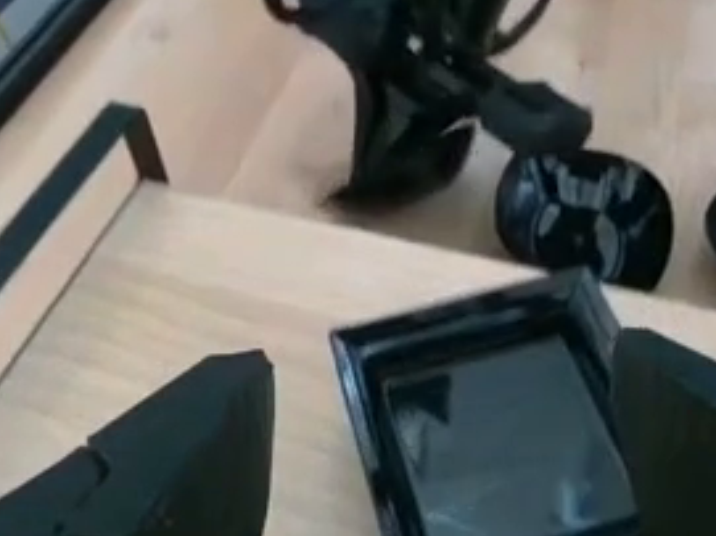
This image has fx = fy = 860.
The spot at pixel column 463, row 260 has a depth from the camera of 25 cm.
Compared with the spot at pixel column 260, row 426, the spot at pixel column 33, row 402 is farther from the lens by 13 cm.
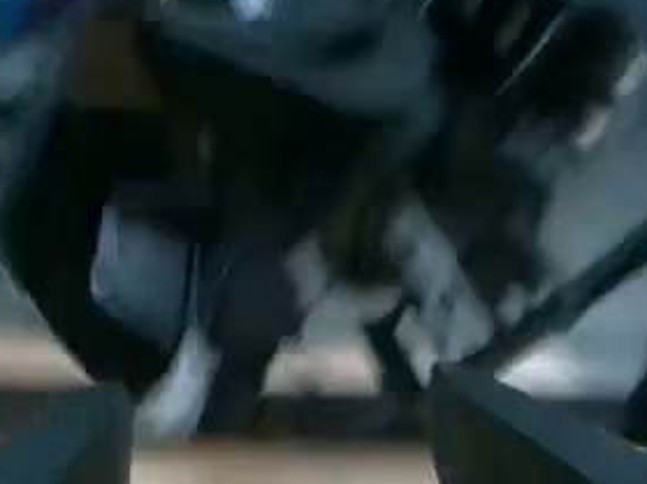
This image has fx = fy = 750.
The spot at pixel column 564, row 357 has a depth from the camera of 80 cm.
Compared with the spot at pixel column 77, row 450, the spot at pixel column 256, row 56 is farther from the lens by 12 cm.
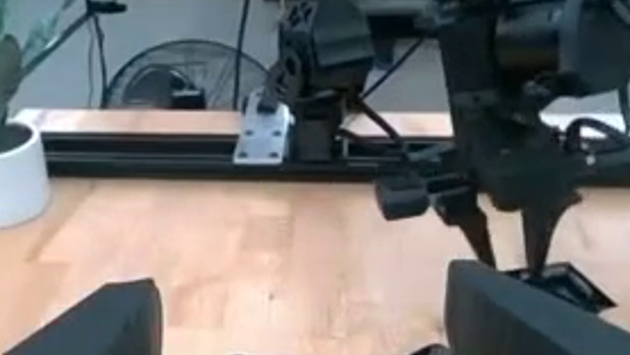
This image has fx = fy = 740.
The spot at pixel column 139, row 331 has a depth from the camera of 9 cm.
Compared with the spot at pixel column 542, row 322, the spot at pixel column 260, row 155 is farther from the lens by 68 cm.
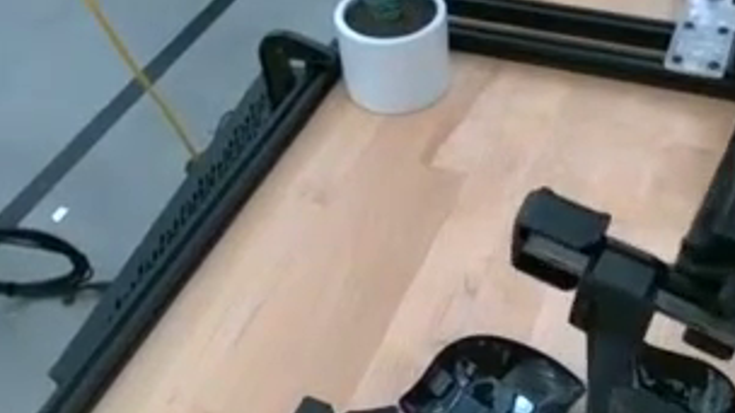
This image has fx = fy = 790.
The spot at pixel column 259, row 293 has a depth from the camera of 57 cm.
